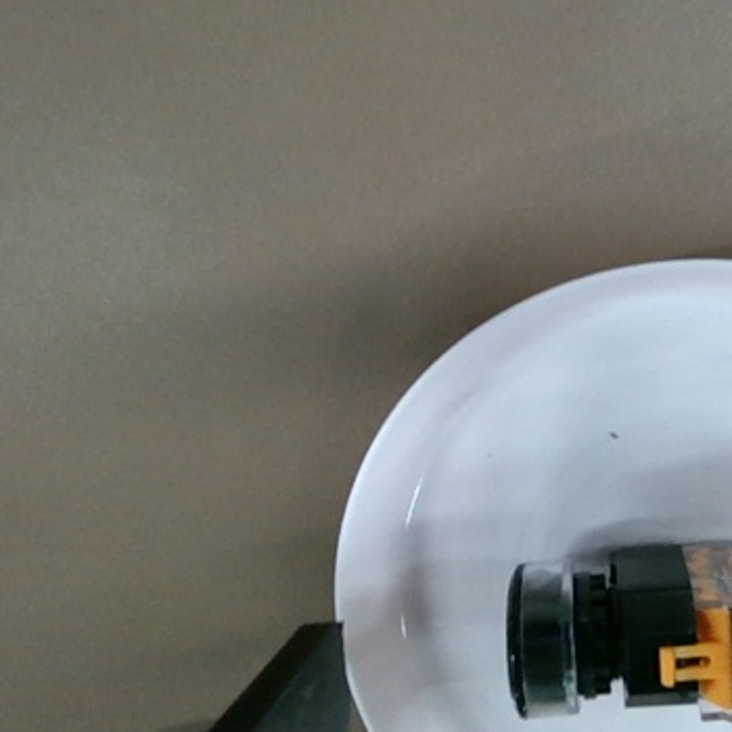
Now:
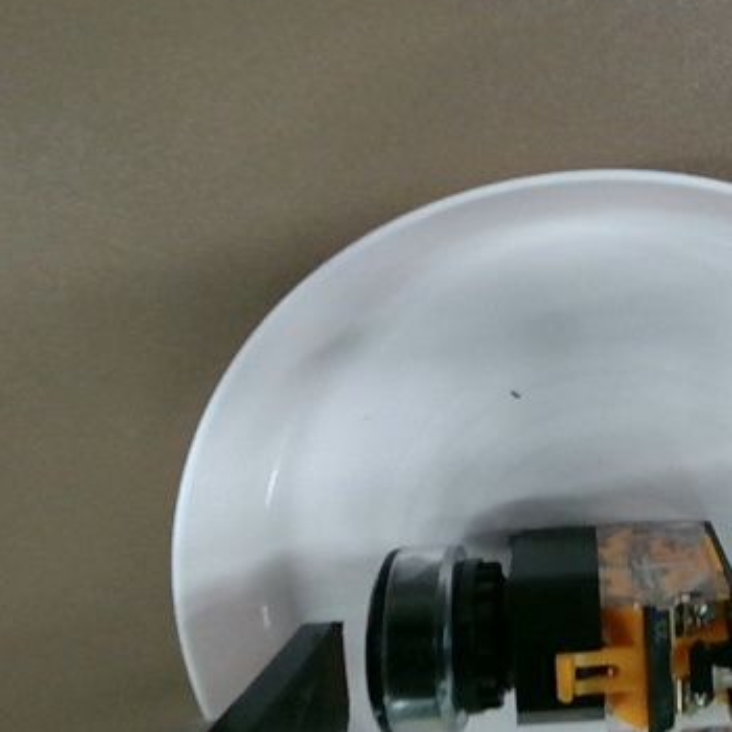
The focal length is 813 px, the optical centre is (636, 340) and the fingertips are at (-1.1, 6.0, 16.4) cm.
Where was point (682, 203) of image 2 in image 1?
out of view
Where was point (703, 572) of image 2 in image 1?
out of view
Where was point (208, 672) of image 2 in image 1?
[359, 668]
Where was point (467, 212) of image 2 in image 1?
[579, 291]
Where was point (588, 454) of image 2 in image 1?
[675, 484]
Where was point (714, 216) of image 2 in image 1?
out of view
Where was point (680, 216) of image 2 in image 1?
out of view
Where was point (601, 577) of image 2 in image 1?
[693, 586]
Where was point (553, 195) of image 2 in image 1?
[646, 279]
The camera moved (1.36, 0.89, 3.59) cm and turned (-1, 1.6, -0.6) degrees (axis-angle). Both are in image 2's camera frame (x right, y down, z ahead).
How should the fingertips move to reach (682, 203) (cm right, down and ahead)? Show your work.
Match in image 1: out of view, so can't triangulate
Depth ≈ 15.0 cm
Right of the camera = (x − centre x) × depth ÷ focal length = (682 − 636) × 15.0 ÷ 813 = 0.8 cm
Down from the camera = (y − centre y) × depth ÷ focal length = (203 − 340) × 15.0 ÷ 813 = -2.5 cm
From the fingertips = (right, down, depth) − fingertips = (0.8, -2.5, 15.0) − (-1.1, 6.0, 16.4) = (1.9, -8.5, -1.4) cm
If I closed now, would that point be between the fingertips? no
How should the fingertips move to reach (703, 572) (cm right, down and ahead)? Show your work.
Match in image 1: out of view, so can't triangulate
Depth ≈ 15.2 cm
Right of the camera = (x − centre x) × depth ÷ focal length = (703 − 636) × 15.2 ÷ 813 = 1.3 cm
Down from the camera = (y − centre y) × depth ÷ focal length = (572 − 340) × 15.2 ÷ 813 = 4.3 cm
From the fingertips = (right, down, depth) − fingertips = (1.3, 4.3, 15.2) − (-1.1, 6.0, 16.4) = (2.4, -1.7, -1.2) cm
If I closed now, would that point be between the fingertips? maybe
